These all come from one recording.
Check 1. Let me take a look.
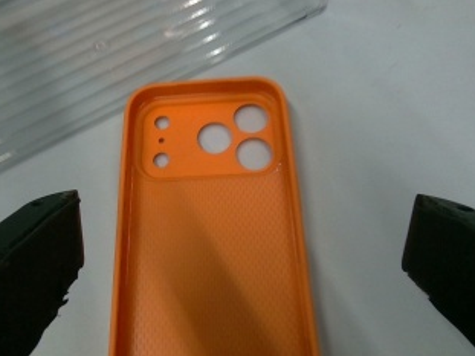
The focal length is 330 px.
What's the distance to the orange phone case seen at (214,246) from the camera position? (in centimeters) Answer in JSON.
{"estimate_cm": 14.3}
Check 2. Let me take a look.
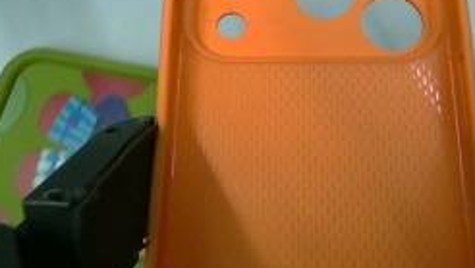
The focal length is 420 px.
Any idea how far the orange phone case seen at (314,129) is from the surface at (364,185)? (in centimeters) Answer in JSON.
{"estimate_cm": 1.6}
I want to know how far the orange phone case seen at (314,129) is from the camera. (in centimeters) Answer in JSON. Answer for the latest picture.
{"estimate_cm": 9.0}
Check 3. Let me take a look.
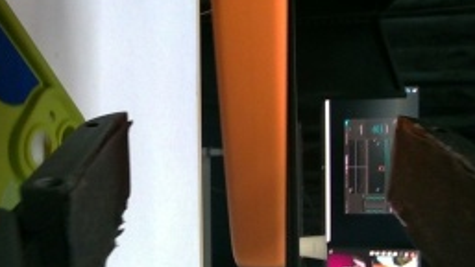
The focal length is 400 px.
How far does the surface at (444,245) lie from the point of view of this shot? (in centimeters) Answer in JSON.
{"estimate_cm": 8.0}
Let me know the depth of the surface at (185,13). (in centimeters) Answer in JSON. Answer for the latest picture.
{"estimate_cm": 37.0}
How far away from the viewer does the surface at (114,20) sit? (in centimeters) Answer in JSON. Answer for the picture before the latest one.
{"estimate_cm": 19.0}
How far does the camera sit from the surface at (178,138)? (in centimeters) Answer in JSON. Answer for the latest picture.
{"estimate_cm": 34.7}
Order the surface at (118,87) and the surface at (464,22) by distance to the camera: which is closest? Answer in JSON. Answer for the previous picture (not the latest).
{"estimate": "surface at (464,22)"}
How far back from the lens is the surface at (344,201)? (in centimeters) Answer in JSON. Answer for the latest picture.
{"estimate_cm": 137.3}
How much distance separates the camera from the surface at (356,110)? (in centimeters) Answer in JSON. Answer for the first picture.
{"estimate_cm": 17.1}
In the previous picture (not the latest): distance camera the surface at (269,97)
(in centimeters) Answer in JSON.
{"estimate_cm": 9.3}
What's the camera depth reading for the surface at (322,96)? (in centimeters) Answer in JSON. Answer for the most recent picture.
{"estimate_cm": 129.5}
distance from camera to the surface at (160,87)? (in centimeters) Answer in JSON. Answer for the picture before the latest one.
{"estimate_cm": 9.1}
